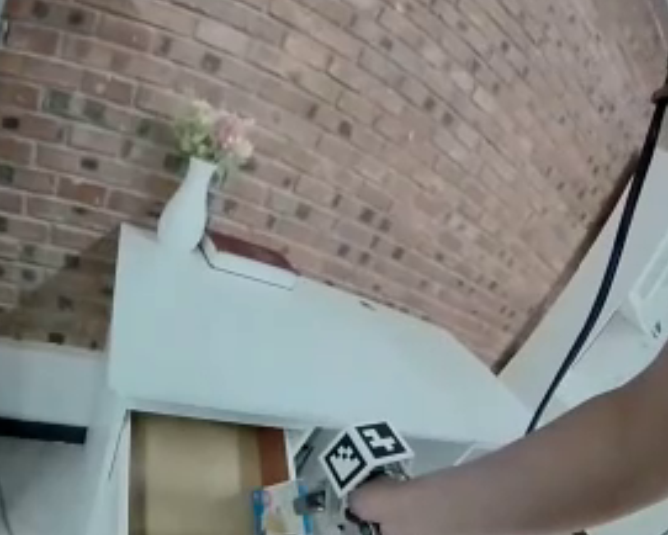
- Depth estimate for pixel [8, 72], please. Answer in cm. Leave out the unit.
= 62.5
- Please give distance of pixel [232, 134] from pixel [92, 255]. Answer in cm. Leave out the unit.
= 47.4
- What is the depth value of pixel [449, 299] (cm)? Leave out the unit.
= 161.6
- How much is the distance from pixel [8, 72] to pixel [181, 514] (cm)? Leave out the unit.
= 99.0
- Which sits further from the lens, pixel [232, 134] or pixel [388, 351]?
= pixel [388, 351]
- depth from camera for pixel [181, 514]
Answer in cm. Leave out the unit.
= 48.5
